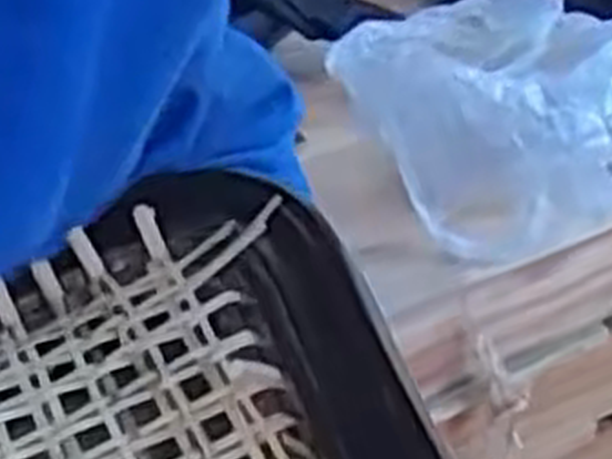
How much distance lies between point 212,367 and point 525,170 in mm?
274

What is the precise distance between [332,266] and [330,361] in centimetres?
2.9

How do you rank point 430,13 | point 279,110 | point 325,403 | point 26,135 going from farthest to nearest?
point 430,13 > point 279,110 > point 325,403 > point 26,135

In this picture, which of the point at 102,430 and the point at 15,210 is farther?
the point at 102,430

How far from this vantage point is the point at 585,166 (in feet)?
1.930

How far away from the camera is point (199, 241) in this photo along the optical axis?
37.8 centimetres

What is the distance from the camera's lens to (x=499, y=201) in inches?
23.15

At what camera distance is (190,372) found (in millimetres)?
349

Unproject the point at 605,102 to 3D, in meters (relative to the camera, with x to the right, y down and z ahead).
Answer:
(0.140, -0.060, 0.585)

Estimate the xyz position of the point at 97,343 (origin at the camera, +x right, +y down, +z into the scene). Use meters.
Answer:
(-0.059, 0.032, 0.363)

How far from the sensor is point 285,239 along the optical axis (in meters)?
0.365

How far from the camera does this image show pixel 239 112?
444mm

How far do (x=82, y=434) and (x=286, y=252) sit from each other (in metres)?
0.076

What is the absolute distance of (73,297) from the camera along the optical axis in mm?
377

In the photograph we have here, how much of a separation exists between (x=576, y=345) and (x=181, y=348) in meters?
0.346

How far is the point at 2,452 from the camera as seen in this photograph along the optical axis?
33.9 centimetres

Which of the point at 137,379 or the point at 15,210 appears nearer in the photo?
the point at 15,210

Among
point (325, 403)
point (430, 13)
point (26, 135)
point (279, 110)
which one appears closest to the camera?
point (26, 135)

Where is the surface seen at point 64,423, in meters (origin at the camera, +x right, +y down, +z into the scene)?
(-0.065, 0.052, 0.344)

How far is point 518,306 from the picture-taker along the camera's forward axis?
0.618 meters

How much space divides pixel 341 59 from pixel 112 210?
27.7 cm

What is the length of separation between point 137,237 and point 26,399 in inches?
2.29

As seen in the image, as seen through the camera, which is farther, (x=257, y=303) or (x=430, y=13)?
(x=430, y=13)
